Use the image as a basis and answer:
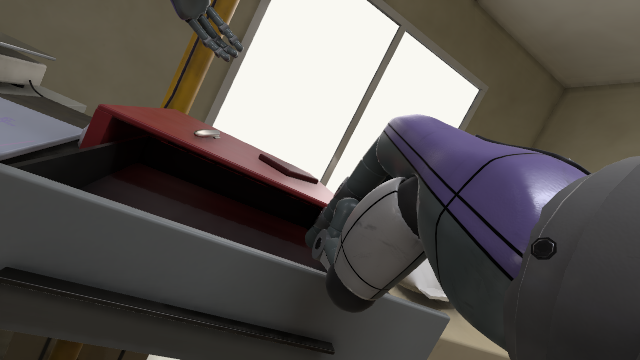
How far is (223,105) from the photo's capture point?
1.734 m

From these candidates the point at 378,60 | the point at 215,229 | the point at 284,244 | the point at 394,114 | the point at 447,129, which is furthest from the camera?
the point at 394,114

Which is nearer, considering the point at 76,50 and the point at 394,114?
the point at 76,50

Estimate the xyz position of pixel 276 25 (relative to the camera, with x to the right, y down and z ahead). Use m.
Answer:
(-0.274, -0.973, 1.712)

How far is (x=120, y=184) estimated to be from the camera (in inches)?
12.72

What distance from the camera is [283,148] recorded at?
6.235 feet

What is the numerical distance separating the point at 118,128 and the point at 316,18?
69.44 inches

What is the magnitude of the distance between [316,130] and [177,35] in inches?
39.72

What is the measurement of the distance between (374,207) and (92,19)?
6.755 feet

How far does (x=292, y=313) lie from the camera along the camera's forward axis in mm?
173

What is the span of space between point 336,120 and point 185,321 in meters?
1.890

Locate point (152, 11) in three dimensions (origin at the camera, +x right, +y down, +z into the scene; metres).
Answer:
(-0.946, -0.952, 1.535)

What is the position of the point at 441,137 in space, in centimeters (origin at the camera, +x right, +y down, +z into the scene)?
(4.1, -1.4, 9.2)

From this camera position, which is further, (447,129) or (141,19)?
(141,19)

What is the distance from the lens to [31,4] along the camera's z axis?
139.2 centimetres

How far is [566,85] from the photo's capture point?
8.042ft

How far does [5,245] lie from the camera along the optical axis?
12.4cm

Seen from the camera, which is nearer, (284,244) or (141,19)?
(284,244)

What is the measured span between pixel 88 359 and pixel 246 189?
3.527ft

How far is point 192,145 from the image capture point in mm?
320

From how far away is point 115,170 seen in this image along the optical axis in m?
0.347

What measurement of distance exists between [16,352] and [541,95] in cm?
362.1

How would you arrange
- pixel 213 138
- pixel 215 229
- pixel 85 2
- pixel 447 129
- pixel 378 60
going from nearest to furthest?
pixel 447 129, pixel 215 229, pixel 213 138, pixel 85 2, pixel 378 60
